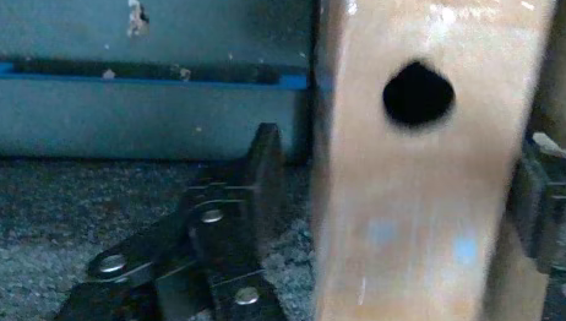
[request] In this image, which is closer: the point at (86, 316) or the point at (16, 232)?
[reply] point at (86, 316)
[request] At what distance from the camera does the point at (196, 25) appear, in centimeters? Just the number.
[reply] 26.8
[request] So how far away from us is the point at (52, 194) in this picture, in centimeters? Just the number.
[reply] 24.3
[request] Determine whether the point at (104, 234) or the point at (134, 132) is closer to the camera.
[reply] point at (104, 234)
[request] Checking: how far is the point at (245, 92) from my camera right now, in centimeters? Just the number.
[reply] 26.1
